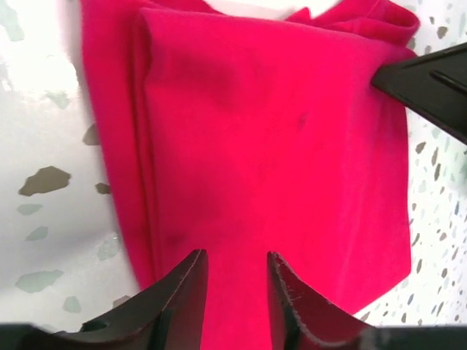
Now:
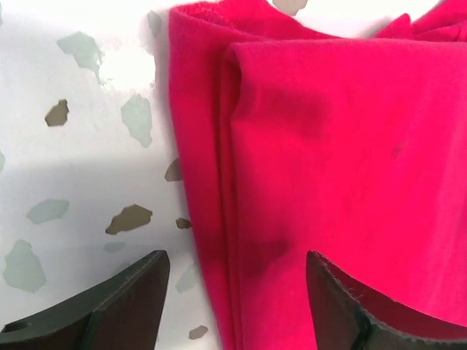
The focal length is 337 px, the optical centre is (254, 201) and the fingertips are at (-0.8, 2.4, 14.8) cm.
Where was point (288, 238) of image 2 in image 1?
[205, 201]
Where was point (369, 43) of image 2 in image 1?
[268, 22]
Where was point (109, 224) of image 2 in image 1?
[23, 184]
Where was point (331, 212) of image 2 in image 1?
[244, 178]
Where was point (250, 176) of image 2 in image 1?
[165, 138]
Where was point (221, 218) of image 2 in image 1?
[141, 184]
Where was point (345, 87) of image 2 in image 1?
[250, 58]
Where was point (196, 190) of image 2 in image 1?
[114, 156]
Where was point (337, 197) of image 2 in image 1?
[249, 163]
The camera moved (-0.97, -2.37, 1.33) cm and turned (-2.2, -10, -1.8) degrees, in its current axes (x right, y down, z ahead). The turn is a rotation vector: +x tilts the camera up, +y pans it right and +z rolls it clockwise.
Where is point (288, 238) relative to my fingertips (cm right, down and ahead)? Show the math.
Match in image 1: (205, 201)
Lens distortion: small
Without the rotation = (205, 201) rotated by (2.2, 10, 1.8) degrees = (264, 187)
Shift in y = 187 - 238 = -51 px
Pixels from centre = 187 - 201 = -14 px
Depth = (focal length * move down - pixels from centre * move ahead) / shift = (337 * (-2.37) - (-14) * 1.33) / (-51) = (-798.69 - (-18.62)) / (-51) = -780.07 / (-51) = 15.3 cm
Right of the camera = (x - centre x) * depth / focal length = (288 - 254) * 15.3 / 337 = 1.5 cm
Down from the camera = (y - centre y) * depth / focal length = (238 - 201) * 15.3 / 337 = 1.7 cm
Offset = (right, down, depth) - fingertips = (1.5, 1.7, 15.3) - (-0.8, 2.4, 14.8) = (2.3, -0.7, 0.5) cm
Would closing now pinch that exact spot? maybe
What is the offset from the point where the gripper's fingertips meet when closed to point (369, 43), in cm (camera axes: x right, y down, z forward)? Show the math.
Match in image 1: (268, 22)
Lens distortion: small
Without the rotation = (268, 22) rotated by (2.2, 10, 1.8) degrees = (335, 2)
Shift in y = 2 - 43 = -41 px
Pixels from centre = 2 - 201 = -199 px
Depth = (focal length * move down - pixels from centre * move ahead) / shift = (337 * (-2.37) - (-199) * 1.33) / (-41) = (-798.69 - (-264.67)) / (-41) = -534.02 / (-41) = 13.0 cm
Right of the camera = (x - centre x) * depth / focal length = (369 - 254) * 13.0 / 337 = 4.4 cm
Down from the camera = (y - centre y) * depth / focal length = (43 - 201) * 13.0 / 337 = -6.1 cm
Offset = (right, down, depth) - fingertips = (4.4, -6.1, 13.0) - (-0.8, 2.4, 14.8) = (5.2, -8.5, -1.8) cm
Would closing now pinch that exact spot? no
